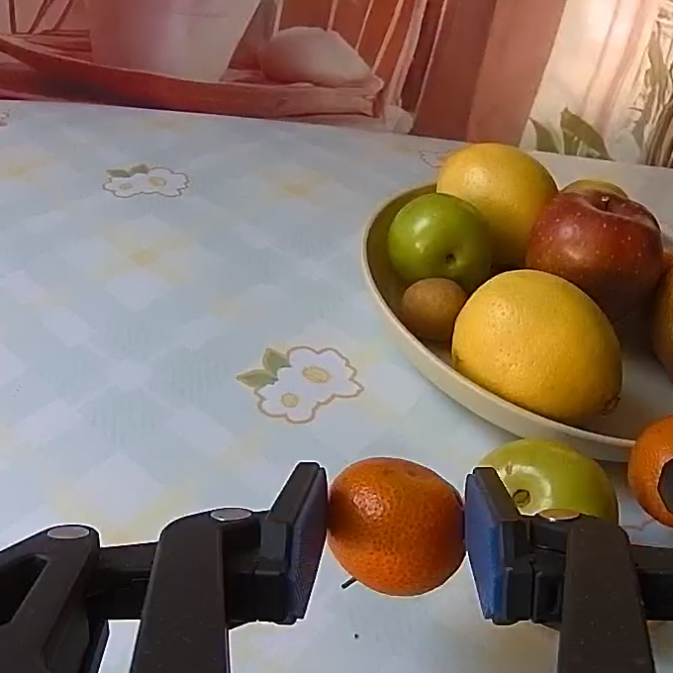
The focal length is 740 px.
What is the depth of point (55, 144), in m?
0.386
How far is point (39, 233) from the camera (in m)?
0.314
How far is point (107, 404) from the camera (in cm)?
24.2
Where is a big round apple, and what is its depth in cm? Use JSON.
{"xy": [550, 479], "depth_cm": 19.8}
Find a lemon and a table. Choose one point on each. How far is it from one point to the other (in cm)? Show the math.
Lemon: pixel (535, 345), depth ~ 24.5 cm
Table: pixel (11, 331), depth ~ 25.9 cm
Offset across the image ~ 19.4 cm
Depth offset = 25.9 - 24.5 = 1.4 cm
Total distance = sqrt(offset across the image**2 + depth offset**2) = sqrt(19.4**2 + 1.4**2) = 19.5 cm
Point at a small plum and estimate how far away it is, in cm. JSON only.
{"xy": [432, 309], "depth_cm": 29.2}
